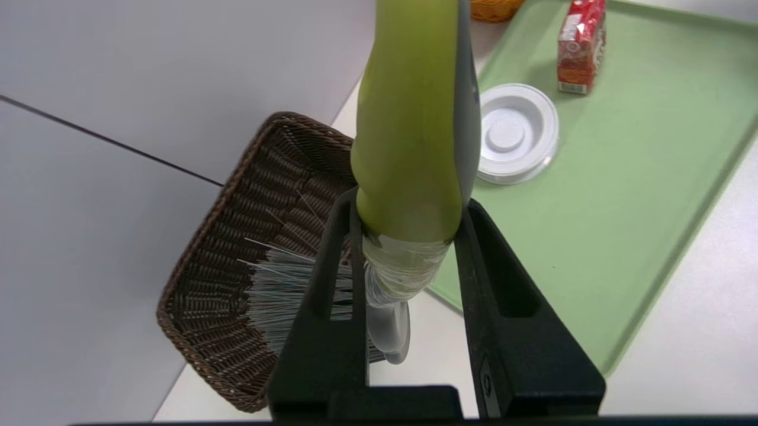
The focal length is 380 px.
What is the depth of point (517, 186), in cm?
42.4
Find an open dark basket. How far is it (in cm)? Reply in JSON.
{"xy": [237, 236], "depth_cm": 48.3}
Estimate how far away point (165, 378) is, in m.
0.548
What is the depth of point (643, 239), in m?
0.361
